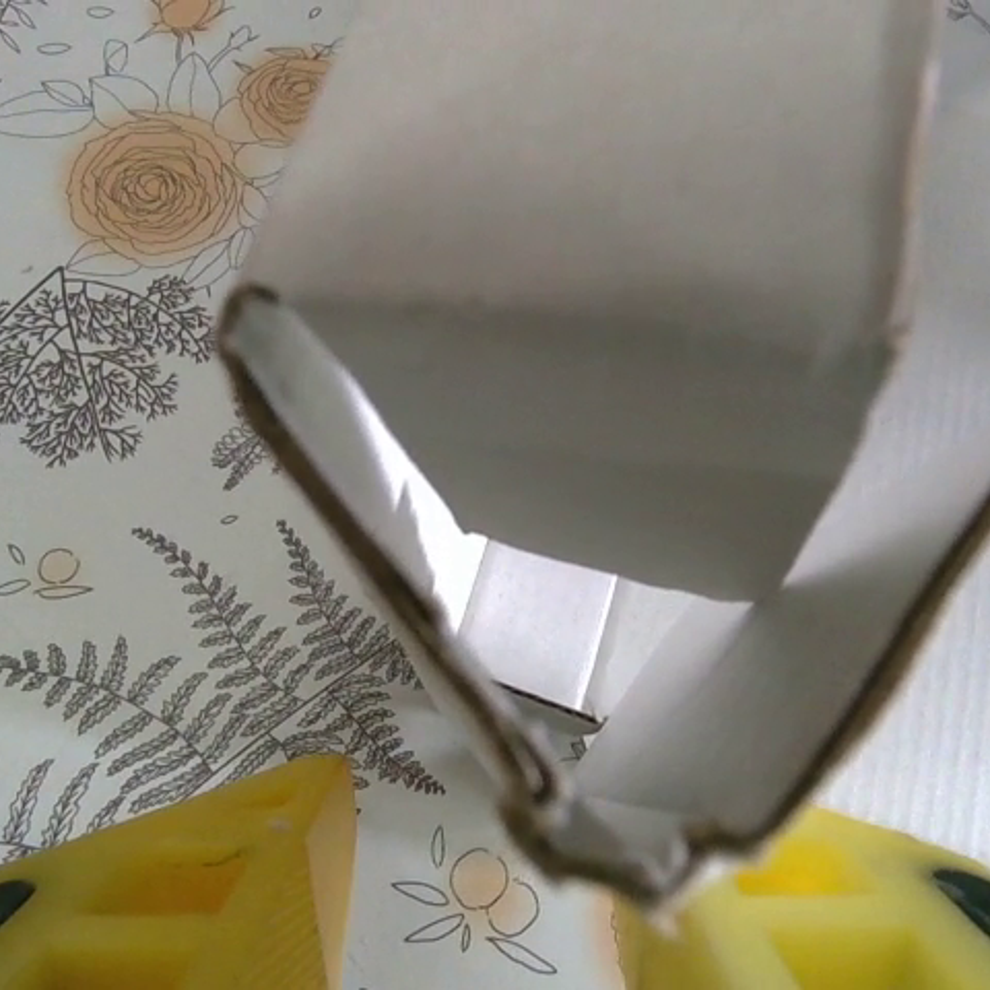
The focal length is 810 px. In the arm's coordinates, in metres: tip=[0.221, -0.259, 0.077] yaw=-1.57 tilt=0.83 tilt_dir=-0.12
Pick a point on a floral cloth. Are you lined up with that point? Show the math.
Floral cloth: at (79, 617)
Going straight down, the gripper lands at: (440, 796)
Gap right in the image ≈ -0.070 m
Gap up in the image ≈ 0.033 m
Image right, in the arm's axes = (cos(yaw), sin(yaw)) = (cos(-1.57), sin(-1.57)) = (0.001, -1.000)
Image up, in the arm's axes = (-sin(yaw), cos(yaw)) = (1.000, 0.001)
Move = gap right × image right + gap up × image up = -0.070 × (0.001, -1.000) + 0.033 × (1.000, 0.001) = (0.033, 0.070) m
Target = tip + move = (0.221, -0.259) + (0.033, 0.070) = (0.254, -0.189) m
Length of the move = √(0.033² + 0.070²) = 0.077 m
Lined up (within 0.02 m)? 0.077 ≥ 0.02, so no
